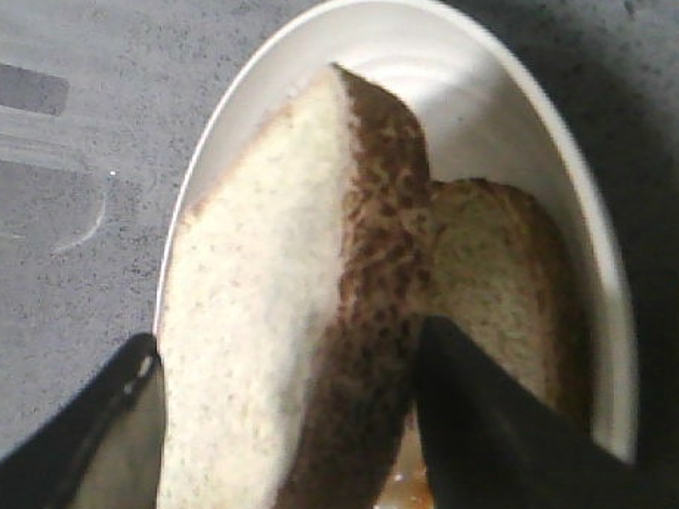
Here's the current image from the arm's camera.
Input: What's the approach-axis offset to the bread seen at 296,284 from the fingertips? (in m) Answer in JSON.
Output: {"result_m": 0.023}
Input: I'd like to know the vertical offset, gripper frame, from my fingers' line to the bread seen at 296,284. (in m) Answer in JSON. Use signs: + is up.
Output: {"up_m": 0.005}
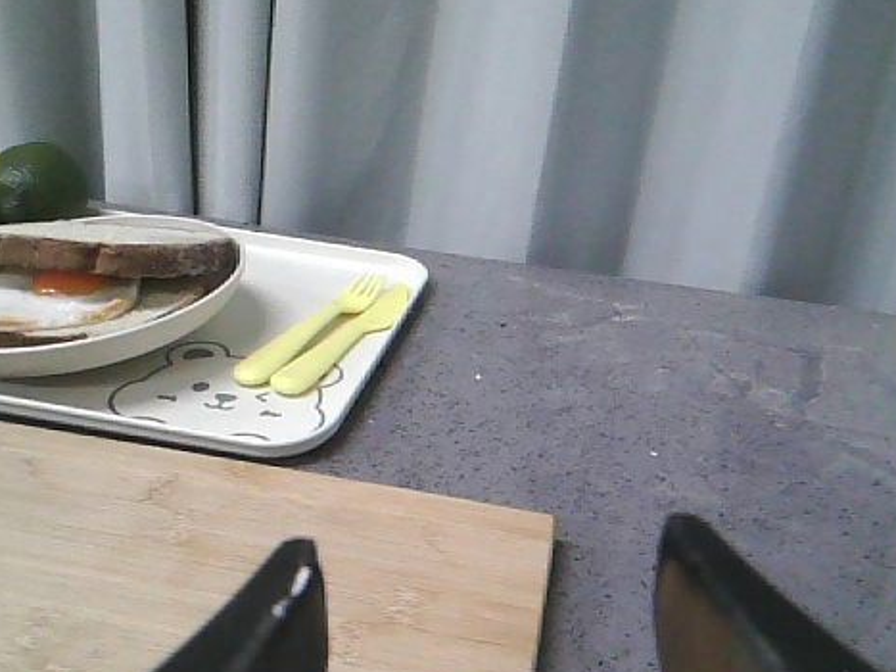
Input: What's the approach-axis offset to the cutting board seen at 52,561 from the fingertips? (in m) Answer in JSON.
Output: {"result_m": 0.218}
